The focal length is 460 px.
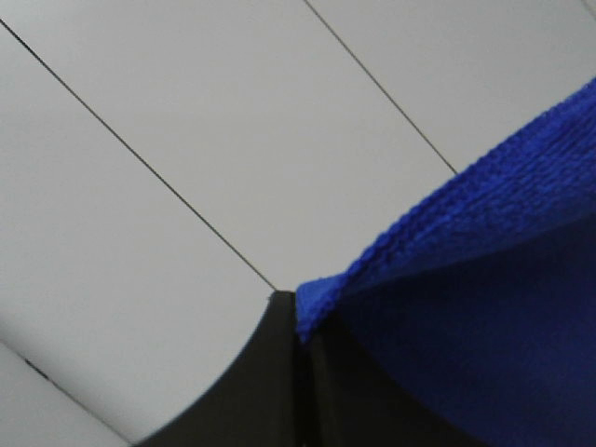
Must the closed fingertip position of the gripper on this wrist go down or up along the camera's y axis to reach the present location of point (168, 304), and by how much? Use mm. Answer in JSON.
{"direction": "down", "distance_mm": 160}

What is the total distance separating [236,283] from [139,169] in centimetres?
27.8

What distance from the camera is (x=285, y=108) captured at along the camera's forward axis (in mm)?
855

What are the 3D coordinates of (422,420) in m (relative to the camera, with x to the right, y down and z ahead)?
(0.018, 0.030, 0.065)

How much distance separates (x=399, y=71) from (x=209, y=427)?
880mm

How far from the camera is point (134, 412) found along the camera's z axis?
34.94 inches

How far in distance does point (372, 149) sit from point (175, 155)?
368mm

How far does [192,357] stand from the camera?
0.885 metres

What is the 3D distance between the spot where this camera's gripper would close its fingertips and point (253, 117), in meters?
0.757

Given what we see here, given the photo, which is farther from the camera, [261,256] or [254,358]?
[261,256]

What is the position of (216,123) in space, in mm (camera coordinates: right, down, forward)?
(-146, -146, 841)

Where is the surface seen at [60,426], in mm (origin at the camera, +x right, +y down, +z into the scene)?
(-443, 421, 872)

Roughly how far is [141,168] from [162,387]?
421 mm

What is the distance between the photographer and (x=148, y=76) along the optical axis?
81.4 cm

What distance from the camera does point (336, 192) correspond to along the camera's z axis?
88.2cm

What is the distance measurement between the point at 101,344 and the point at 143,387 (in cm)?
11.6

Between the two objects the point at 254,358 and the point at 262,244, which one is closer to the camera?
the point at 254,358

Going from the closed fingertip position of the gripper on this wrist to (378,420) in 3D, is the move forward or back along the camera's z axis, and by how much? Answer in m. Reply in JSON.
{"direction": "back", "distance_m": 0.056}

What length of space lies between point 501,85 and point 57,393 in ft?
3.358

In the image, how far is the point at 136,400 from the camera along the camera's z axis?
0.885 meters

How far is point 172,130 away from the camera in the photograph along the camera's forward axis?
0.833 meters

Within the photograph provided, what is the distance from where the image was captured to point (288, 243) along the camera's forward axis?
0.884 meters

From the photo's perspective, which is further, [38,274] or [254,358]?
[38,274]

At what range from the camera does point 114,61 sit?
802 millimetres

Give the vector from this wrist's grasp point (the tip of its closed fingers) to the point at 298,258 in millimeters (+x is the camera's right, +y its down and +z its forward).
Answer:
(4, 75, 769)
